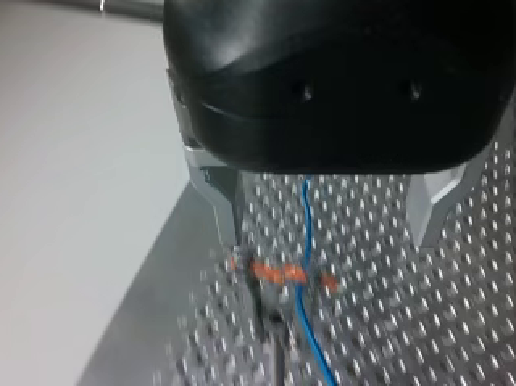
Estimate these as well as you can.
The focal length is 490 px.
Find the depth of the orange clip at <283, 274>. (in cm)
37.2
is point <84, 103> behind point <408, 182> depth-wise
Yep.
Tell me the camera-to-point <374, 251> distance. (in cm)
38.3
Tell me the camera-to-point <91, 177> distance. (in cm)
46.7
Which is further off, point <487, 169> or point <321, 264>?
point <487, 169>
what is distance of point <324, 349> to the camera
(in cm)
33.1
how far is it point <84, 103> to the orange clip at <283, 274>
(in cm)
31.0
